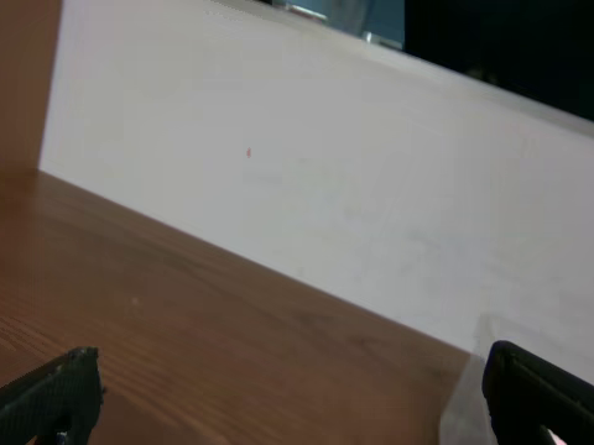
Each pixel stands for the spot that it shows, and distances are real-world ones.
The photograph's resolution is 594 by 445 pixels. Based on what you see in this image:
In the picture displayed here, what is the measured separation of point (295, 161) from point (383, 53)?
19.3 cm

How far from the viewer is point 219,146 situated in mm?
622

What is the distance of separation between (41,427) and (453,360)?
2.041 feet

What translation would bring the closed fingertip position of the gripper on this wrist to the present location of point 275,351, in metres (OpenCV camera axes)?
(-0.022, 0.116, 0.371)

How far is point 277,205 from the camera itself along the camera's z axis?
63.3 centimetres

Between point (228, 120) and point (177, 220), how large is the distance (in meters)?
0.189

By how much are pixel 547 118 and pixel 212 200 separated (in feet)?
1.635

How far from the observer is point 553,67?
55.3 cm

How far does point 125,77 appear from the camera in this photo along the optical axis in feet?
2.020

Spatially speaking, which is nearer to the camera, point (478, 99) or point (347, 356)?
point (347, 356)

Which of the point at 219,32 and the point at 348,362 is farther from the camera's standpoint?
the point at 219,32

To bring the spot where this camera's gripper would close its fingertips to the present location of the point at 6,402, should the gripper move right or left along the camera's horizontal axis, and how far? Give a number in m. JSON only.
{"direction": "left", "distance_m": 0.045}

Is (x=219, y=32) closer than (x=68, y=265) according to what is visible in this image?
No

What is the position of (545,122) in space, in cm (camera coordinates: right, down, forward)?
(33.5, -13.5, 55.0)

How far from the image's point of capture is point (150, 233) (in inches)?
24.53

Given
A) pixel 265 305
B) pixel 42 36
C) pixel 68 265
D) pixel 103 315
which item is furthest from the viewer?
pixel 42 36

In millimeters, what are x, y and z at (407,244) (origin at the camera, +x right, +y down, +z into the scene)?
(169, 33, 622)

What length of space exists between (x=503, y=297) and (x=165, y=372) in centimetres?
50.8

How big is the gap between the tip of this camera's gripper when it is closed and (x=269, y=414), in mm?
317

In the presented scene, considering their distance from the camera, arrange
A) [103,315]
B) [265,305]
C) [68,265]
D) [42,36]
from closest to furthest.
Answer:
[103,315] < [68,265] < [265,305] < [42,36]

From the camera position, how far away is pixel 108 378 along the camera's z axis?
0.343 meters

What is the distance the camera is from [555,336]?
2.072 feet

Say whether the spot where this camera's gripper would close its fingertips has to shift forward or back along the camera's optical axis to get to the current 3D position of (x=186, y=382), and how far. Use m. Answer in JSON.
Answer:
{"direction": "forward", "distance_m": 0.278}

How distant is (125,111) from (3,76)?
0.548ft

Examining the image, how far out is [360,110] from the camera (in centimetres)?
57.8

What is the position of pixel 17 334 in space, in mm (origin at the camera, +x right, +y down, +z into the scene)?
(-251, 101, 349)

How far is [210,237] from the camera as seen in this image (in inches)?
26.24
